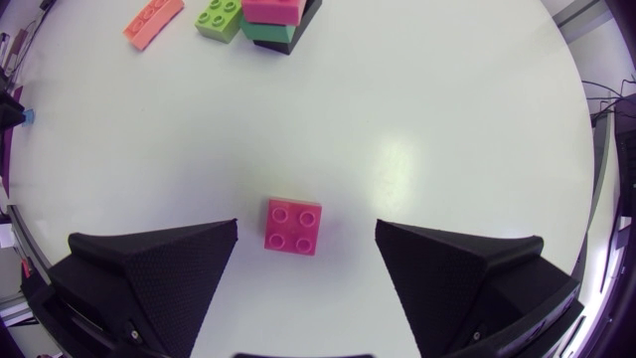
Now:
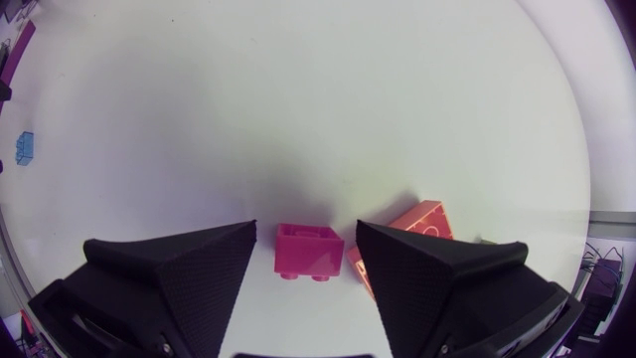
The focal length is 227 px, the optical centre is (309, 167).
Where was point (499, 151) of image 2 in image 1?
out of view
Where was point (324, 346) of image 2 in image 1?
[127, 105]
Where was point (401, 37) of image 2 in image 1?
out of view
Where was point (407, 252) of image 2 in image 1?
on the gripper
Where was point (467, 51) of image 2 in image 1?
out of view
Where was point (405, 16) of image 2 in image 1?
out of view
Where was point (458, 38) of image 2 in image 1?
out of view
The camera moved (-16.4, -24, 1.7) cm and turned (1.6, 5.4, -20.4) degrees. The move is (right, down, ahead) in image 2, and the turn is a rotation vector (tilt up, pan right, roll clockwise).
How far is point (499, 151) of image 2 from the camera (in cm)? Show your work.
In image 1: out of view, so can't triangulate
Depth ≈ 15.1 cm
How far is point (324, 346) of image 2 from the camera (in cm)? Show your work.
In image 1: (127, 105)
Lens distortion: too large to triangulate
Depth ≈ 12.5 cm
